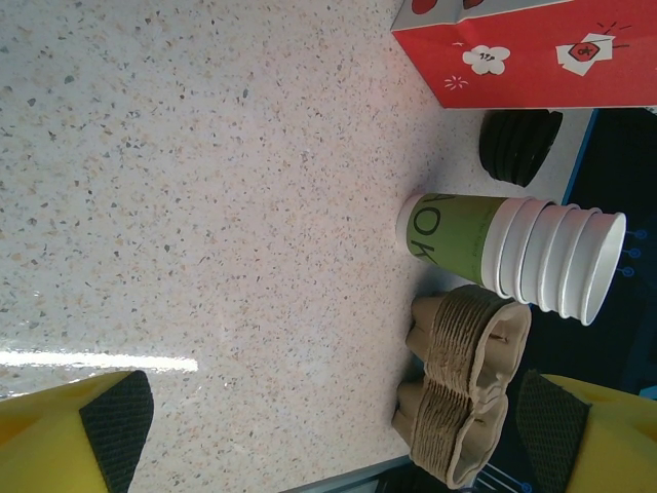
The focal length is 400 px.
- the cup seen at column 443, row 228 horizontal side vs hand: right
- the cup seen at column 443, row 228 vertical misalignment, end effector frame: down 7.3 cm
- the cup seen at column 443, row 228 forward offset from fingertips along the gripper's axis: 25.5 cm
